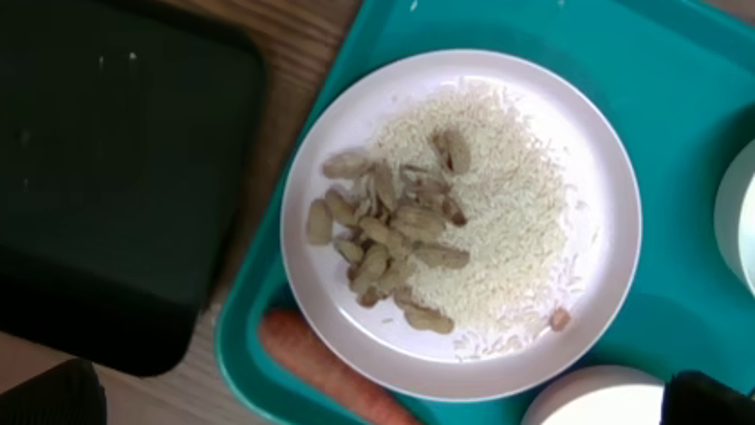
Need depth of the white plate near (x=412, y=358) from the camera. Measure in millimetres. 331 millimetres.
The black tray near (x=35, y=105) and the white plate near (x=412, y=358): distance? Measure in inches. 9.9 inches.
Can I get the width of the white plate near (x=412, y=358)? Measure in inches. 7.3 inches.
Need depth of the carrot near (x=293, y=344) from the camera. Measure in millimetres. 311 millimetres.
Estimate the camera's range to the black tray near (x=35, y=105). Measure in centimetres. 32.2 centimetres.
